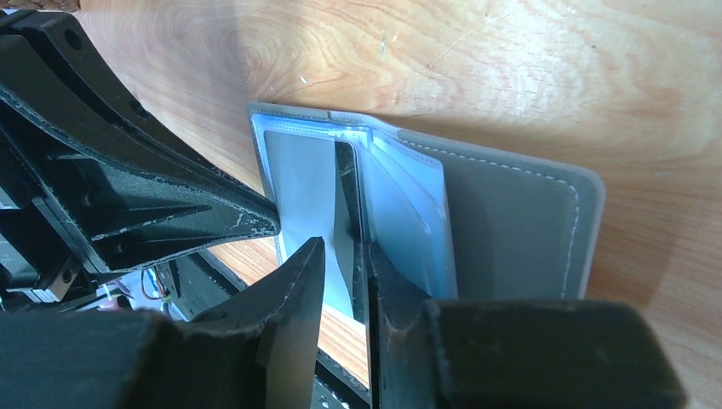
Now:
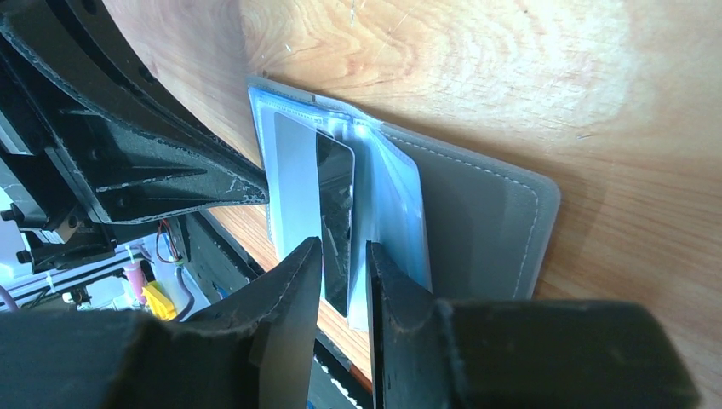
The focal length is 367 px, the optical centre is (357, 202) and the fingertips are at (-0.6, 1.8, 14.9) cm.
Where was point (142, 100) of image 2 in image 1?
[137, 138]
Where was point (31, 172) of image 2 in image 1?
[18, 227]
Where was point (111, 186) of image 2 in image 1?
[107, 233]
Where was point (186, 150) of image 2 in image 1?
[189, 187]
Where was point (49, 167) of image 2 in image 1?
[38, 219]
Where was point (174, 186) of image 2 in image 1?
[175, 226]
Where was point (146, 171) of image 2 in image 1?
[146, 213]
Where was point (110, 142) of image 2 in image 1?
[104, 186]
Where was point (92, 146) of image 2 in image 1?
[84, 191]
